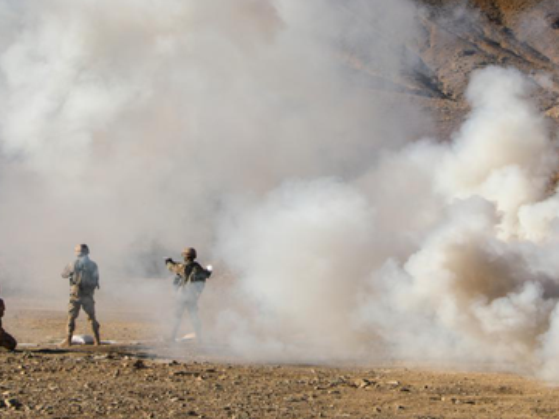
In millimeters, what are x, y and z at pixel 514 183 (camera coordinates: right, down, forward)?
(6159, -687, 22195)

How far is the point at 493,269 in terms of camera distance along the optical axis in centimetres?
1573

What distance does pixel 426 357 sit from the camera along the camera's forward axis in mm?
16925

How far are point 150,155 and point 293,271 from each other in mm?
12134

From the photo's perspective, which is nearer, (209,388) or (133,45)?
(209,388)

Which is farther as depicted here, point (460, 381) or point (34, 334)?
point (34, 334)

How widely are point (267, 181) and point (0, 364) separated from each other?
17251 millimetres

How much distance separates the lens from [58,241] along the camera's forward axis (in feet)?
95.7

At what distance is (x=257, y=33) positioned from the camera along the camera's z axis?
3052 centimetres

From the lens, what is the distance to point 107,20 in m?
28.2

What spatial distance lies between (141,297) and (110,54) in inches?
312

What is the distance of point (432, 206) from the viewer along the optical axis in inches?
931

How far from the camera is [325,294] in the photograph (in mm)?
17958

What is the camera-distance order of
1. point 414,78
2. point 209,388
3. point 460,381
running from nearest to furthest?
1. point 209,388
2. point 460,381
3. point 414,78

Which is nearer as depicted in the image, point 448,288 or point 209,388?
point 209,388

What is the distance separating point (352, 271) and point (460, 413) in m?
6.77

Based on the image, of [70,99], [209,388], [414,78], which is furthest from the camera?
[414,78]

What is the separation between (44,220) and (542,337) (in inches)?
775

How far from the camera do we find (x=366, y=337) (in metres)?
18.0

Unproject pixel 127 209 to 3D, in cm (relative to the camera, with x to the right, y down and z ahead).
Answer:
(-503, -1, 2928)

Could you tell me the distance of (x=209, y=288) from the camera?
2537 centimetres

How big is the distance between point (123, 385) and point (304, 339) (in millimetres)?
7450

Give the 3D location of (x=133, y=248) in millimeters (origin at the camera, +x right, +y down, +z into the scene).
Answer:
(-4877, 1298, 29636)
